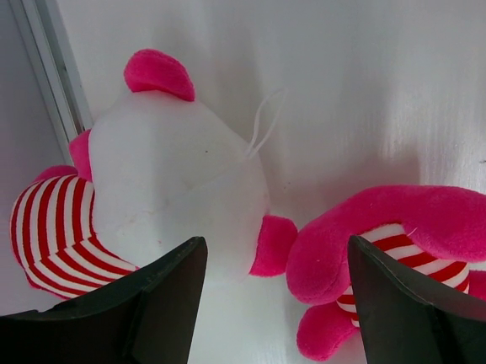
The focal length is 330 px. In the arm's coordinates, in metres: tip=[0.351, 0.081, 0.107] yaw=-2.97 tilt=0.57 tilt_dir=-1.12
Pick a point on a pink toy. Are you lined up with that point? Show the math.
Pink toy: pixel (436, 229)
Where the gripper would land: (299, 189)
Gap right in the picture ≈ 0.073 m
Gap up in the picture ≈ 0.002 m
Picture right, in the arm's axes = (cos(yaw), sin(yaw)) = (cos(-2.97), sin(-2.97)) = (-0.985, -0.171)
Picture up, in the arm's axes = (-sin(yaw), cos(yaw)) = (0.171, -0.985)
Move = gap right × picture right + gap up × picture up = 0.073 × (-0.985, -0.171) + 0.002 × (0.171, -0.985) = (-0.072, -0.014) m
New position = tip + move = (0.351, 0.081) + (-0.072, -0.014) = (0.279, 0.067) m
Distance to move = √((-0.072)² + (-0.014)²) = 0.073 m
Lined up (within 0.02 m)? 0.073 ≥ 0.02, so no
